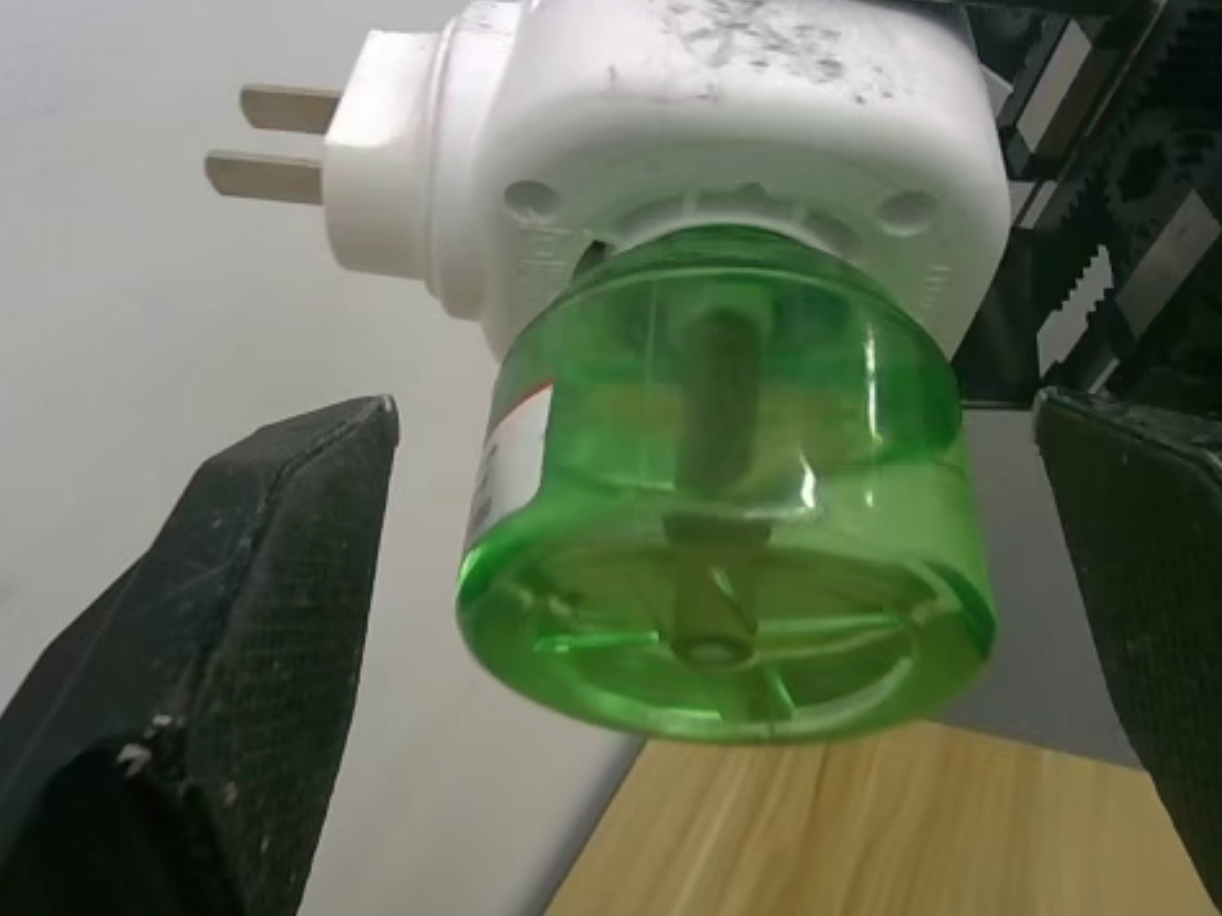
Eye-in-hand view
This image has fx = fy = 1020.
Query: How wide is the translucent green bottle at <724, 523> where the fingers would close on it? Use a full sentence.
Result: The real-world width of the translucent green bottle at <724, 523> is close to 4.1 cm.
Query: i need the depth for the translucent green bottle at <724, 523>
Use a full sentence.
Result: The translucent green bottle at <724, 523> appears at a camera distance of 7.6 cm.
